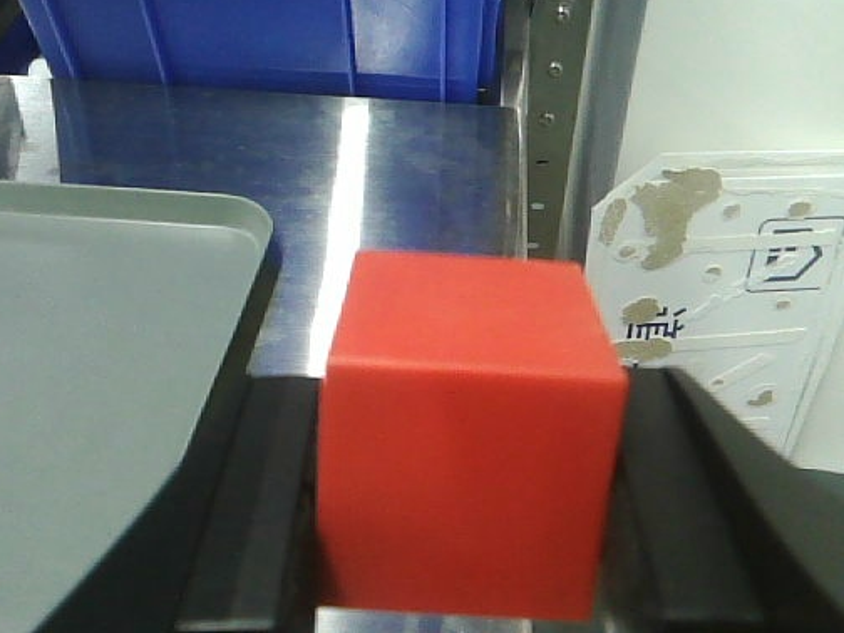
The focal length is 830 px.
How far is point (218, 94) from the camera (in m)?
0.579
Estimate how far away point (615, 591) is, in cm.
9.3
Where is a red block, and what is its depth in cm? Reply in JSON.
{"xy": [476, 389], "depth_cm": 8.9}
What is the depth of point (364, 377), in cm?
8.8
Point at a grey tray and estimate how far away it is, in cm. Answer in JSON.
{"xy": [81, 307], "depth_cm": 40.7}
